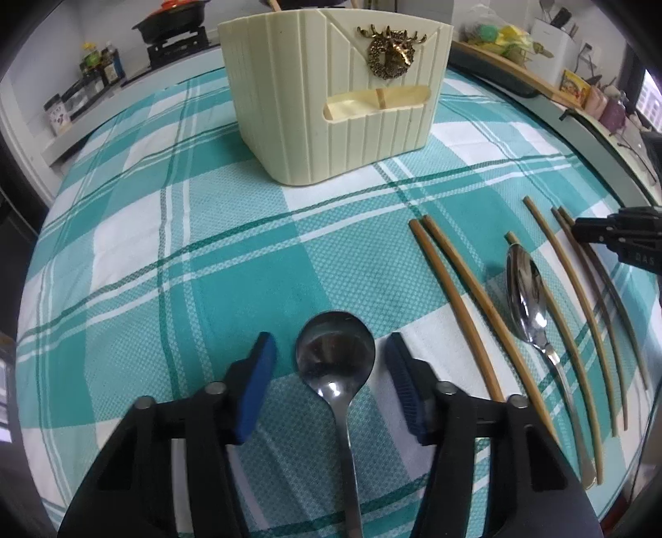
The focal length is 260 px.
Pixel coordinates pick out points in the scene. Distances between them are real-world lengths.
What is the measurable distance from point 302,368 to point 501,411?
0.09 meters

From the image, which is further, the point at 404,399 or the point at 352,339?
the point at 352,339

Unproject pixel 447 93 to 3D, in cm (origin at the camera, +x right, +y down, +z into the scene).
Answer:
(18.8, -28.6, 29.7)

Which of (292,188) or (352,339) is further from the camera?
(292,188)

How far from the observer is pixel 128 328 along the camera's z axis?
0.400ft

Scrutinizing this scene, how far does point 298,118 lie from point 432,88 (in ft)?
0.37

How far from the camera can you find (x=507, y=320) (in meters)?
0.12

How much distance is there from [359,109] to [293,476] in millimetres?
208

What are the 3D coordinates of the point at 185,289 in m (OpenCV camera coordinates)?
(-0.086, 0.009, 0.136)

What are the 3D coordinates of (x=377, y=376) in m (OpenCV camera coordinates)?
(0.023, 0.049, 0.113)

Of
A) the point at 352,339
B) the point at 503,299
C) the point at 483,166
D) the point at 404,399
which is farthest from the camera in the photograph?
the point at 483,166

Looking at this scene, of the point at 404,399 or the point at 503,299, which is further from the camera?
the point at 503,299

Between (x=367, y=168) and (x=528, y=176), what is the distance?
0.18m

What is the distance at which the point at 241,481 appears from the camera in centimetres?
8.6

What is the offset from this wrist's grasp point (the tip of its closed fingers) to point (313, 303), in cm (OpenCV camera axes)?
(-0.8, -2.0, 0.2)

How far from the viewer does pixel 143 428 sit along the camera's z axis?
0.05m

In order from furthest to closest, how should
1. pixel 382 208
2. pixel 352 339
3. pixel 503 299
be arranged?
1. pixel 382 208
2. pixel 503 299
3. pixel 352 339

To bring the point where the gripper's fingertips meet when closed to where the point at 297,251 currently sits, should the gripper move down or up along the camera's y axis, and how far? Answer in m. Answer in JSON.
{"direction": "up", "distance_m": 0.048}

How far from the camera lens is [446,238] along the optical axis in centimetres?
14.6

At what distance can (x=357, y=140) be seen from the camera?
16.2cm

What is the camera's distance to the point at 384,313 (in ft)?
0.42

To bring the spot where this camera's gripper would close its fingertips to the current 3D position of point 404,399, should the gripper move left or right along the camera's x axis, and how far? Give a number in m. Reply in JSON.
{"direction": "right", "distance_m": 0.030}

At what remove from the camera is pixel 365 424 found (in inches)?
4.01

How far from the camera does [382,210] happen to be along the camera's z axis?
164 mm

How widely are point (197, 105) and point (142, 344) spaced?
34.3 cm

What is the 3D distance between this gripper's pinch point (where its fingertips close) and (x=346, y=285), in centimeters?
3.1

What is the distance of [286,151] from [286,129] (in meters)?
0.02
